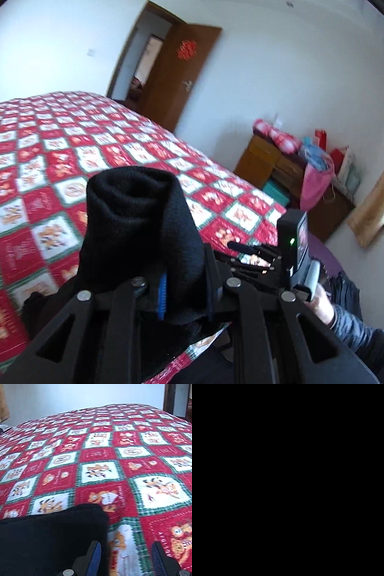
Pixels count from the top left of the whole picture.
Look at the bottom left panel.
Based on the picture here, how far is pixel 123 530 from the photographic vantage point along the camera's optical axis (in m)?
0.171

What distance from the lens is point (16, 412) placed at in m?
2.104

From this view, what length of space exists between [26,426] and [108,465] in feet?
3.650

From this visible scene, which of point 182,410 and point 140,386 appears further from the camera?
point 182,410

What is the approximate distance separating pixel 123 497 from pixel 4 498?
0.281 m

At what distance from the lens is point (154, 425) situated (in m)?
0.642

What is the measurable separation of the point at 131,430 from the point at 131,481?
1.249ft

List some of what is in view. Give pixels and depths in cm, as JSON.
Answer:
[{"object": "pants", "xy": [32, 550], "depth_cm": 16.2}]

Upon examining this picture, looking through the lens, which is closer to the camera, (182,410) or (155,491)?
(155,491)

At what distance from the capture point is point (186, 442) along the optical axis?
0.432m

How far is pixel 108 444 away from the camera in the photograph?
458mm

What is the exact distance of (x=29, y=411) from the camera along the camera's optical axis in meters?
2.133

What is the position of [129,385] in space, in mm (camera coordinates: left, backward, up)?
(-443, -1982, 1554)

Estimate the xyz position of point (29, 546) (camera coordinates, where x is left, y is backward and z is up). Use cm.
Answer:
(9.3, -16.6, -8.2)

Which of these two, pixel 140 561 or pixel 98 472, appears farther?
pixel 98 472

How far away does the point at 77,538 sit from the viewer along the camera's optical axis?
16.2 cm

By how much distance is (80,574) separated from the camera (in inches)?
2.90

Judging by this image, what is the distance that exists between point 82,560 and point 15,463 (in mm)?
500
